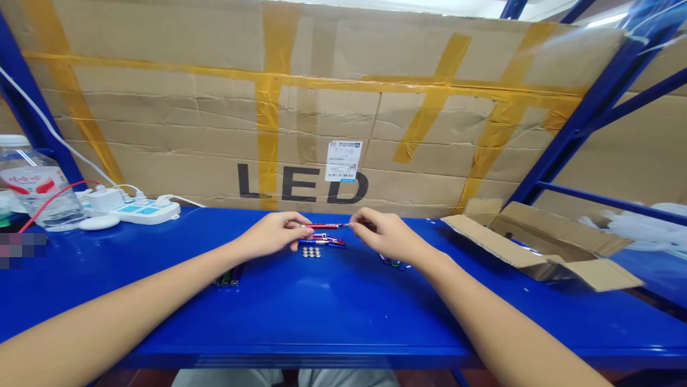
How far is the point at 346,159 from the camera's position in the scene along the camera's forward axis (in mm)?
515

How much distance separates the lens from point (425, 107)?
0.47 m

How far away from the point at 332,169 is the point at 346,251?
0.26m

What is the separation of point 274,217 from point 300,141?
26.0 centimetres

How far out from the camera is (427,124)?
19.42 inches

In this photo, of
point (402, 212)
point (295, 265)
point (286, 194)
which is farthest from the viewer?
point (402, 212)

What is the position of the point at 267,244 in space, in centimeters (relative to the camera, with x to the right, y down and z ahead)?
(-10.8, 9.6, 28.2)

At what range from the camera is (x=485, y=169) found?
1.979 feet

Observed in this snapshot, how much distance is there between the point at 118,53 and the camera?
0.33 metres

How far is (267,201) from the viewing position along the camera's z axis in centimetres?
54.4

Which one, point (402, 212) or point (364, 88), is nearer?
point (364, 88)

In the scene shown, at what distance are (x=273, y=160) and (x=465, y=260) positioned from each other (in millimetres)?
500

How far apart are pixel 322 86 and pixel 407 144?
0.24 metres

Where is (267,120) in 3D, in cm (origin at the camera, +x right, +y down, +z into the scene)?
(-16.2, -20.5, 43.6)

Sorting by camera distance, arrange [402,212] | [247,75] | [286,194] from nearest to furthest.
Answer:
[247,75] → [286,194] → [402,212]

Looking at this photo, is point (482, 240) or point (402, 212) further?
point (402, 212)

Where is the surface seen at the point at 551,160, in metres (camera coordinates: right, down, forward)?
(0.487, -0.101, 0.595)

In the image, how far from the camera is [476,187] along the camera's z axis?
0.63 meters

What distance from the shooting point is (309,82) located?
420 mm

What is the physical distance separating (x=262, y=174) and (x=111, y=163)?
0.35 m

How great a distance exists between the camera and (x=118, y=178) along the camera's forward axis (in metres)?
0.44

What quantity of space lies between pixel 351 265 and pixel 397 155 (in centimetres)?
33.9

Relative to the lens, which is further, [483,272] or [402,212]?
[402,212]
